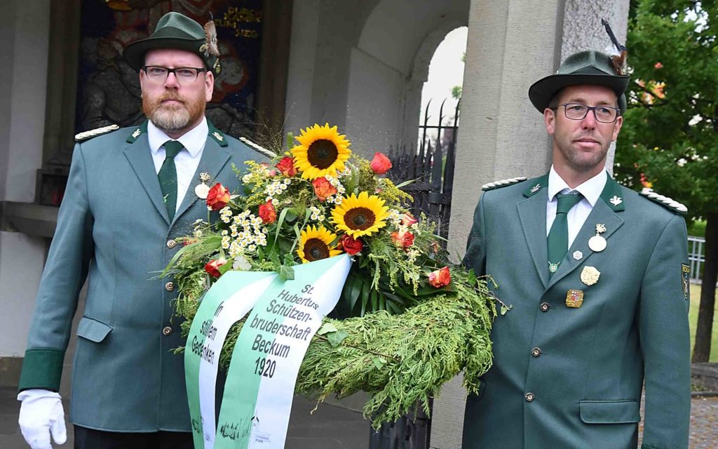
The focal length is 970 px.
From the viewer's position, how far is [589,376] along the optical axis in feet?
8.91

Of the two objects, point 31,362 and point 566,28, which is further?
point 566,28

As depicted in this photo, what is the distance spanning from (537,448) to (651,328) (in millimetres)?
475

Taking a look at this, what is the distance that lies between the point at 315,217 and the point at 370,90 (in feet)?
16.4

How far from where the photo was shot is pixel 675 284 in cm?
270

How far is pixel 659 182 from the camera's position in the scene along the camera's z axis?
9.05m

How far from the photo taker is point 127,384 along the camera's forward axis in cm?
302

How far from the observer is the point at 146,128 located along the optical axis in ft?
10.5

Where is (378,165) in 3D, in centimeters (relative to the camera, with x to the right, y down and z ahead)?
(6, -17, 275)

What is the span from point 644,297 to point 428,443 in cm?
195

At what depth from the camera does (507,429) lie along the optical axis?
2842 mm

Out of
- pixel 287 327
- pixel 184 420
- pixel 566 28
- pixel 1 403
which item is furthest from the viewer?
pixel 1 403

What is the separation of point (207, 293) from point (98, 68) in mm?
4861

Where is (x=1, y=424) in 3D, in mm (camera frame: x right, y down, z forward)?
(-2243, 1250, 6078)

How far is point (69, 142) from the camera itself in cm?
705

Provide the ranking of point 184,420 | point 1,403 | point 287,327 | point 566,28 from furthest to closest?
point 1,403 → point 566,28 → point 184,420 → point 287,327

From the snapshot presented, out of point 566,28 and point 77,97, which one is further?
point 77,97

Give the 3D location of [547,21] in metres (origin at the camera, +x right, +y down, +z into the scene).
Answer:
(0.78, -0.84, 3.99)

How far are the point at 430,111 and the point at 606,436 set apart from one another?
685 centimetres

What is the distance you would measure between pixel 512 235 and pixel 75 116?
499 cm

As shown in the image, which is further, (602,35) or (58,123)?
(58,123)

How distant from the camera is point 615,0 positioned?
4.08 meters

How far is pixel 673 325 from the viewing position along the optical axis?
8.73 feet
